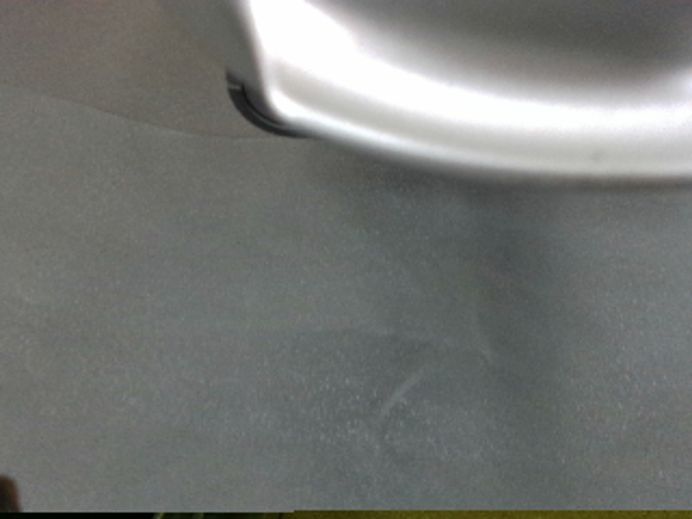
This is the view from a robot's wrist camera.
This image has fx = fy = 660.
(1) From this vantage point, how far off is pixel x=662, y=455? Round it. Spell it out.
Solution: Twenty-eight centimetres
(2) Looking at this photo, is pixel x=85, y=414 farther from the camera than pixel x=667, y=295? Yes or no?
Solution: No
(3) i need the depth for pixel x=245, y=182
Round it. Spell it out.
Solution: Thirty-five centimetres
(4) Please give distance of pixel x=85, y=414 from pixel x=662, y=455. Round it. Spell it out.
Solution: Twenty-four centimetres
